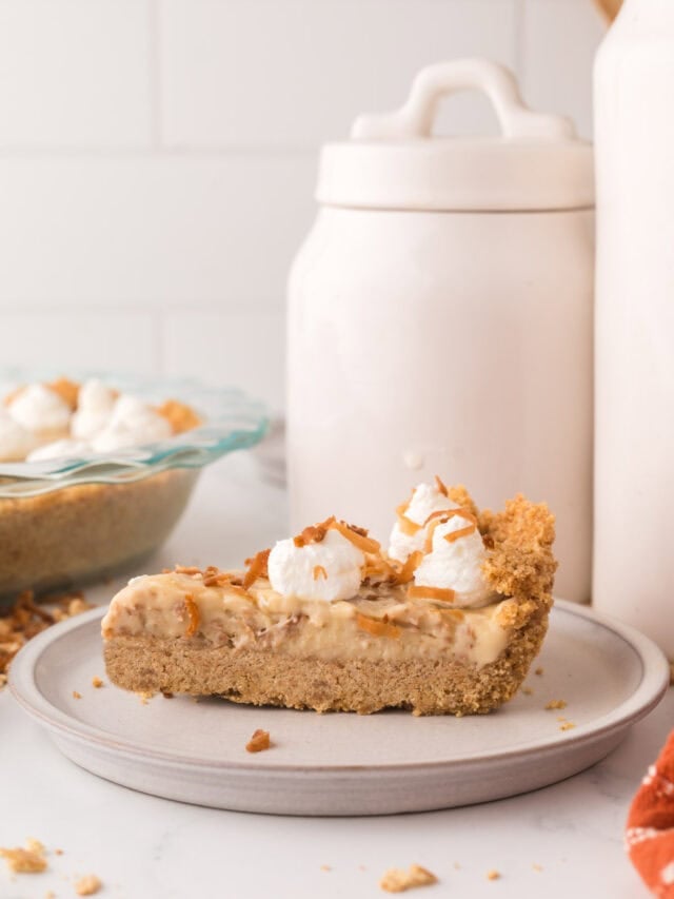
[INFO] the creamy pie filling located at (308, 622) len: 0.106 metres
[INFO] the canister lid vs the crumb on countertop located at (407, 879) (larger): The canister lid
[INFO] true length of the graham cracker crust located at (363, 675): 0.116 metres
